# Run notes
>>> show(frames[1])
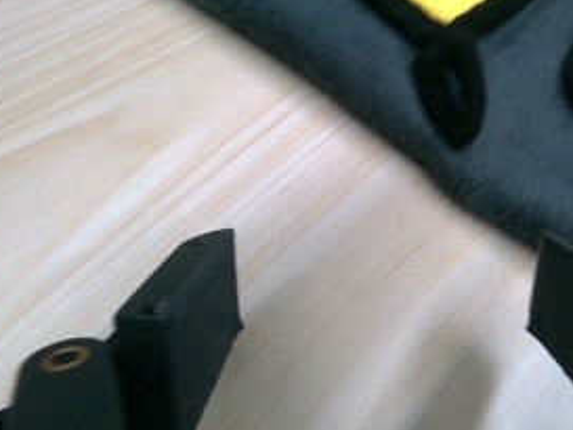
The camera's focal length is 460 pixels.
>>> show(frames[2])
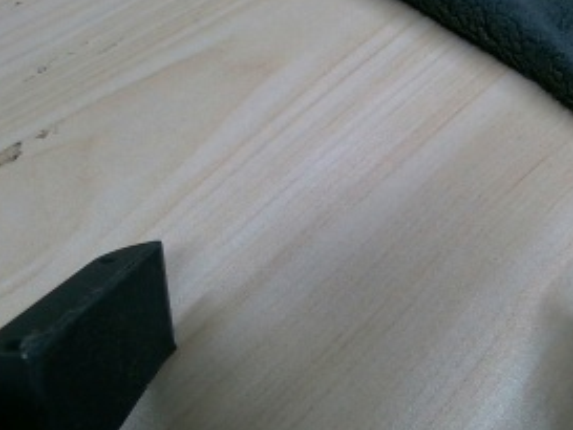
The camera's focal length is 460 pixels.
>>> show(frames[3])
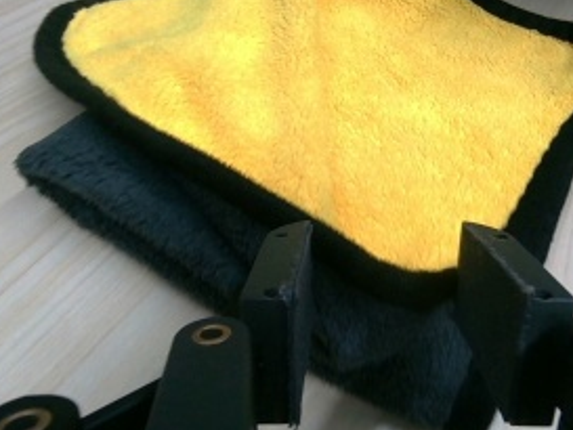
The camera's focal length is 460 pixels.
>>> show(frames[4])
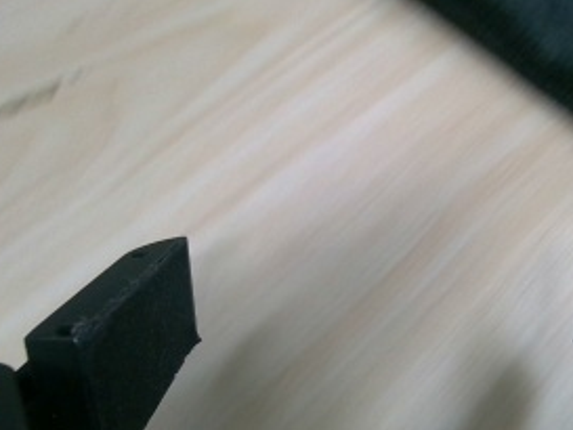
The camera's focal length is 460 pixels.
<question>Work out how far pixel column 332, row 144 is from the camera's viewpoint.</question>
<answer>0.143 metres.</answer>
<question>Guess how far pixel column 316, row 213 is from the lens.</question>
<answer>0.132 metres.</answer>
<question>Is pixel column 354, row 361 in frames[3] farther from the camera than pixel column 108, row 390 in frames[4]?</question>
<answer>Yes.</answer>
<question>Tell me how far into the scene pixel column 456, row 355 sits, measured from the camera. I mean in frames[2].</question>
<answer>0.092 metres.</answer>
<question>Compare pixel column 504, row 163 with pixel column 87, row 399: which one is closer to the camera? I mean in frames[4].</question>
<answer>Pixel column 87, row 399.</answer>
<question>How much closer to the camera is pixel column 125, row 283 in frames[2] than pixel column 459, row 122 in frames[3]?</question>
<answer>0.106 metres.</answer>
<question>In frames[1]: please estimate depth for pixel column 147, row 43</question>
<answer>0.159 metres.</answer>
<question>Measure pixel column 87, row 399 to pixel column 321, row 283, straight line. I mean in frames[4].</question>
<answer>0.069 metres.</answer>
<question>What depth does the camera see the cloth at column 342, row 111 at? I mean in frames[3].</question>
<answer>0.178 metres.</answer>
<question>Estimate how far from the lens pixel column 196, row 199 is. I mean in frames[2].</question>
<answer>0.118 metres.</answer>
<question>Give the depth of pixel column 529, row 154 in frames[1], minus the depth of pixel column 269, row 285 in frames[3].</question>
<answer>0.056 metres.</answer>
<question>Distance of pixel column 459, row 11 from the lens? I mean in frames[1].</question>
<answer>0.161 metres.</answer>
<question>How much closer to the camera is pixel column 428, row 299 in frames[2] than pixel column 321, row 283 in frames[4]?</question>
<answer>0.023 metres.</answer>
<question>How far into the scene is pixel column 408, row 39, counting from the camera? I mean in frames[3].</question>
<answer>0.207 metres.</answer>
